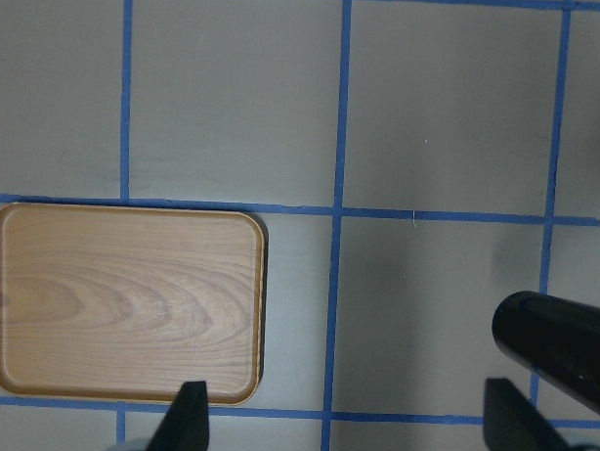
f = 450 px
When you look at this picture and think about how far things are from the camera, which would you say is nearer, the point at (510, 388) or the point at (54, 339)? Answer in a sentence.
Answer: The point at (510, 388) is closer.
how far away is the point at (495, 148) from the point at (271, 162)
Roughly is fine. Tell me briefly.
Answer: 0.26 metres
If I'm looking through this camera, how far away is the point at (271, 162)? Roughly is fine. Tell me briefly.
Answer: Roughly 0.51 metres.
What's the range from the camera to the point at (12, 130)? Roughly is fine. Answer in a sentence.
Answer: I'd estimate 0.52 metres.
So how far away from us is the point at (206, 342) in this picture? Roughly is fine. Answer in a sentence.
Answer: Its depth is about 0.53 metres.
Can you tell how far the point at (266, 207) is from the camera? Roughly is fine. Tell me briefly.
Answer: 0.52 metres.
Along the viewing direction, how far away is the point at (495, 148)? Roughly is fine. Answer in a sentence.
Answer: The camera is 0.51 metres from the point at (495, 148).
